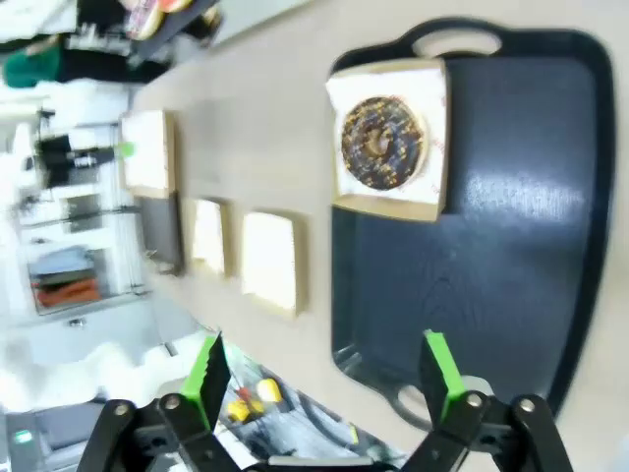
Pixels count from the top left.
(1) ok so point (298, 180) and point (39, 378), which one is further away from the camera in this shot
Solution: point (39, 378)
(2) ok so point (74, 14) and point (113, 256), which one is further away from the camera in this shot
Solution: point (113, 256)
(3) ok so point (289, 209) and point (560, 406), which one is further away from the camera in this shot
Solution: point (289, 209)
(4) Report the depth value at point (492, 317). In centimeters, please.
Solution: approx. 30.9 cm
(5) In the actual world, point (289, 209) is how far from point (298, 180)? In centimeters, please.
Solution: approx. 4.7 cm
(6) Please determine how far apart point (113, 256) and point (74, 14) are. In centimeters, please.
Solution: approx. 309.2 cm
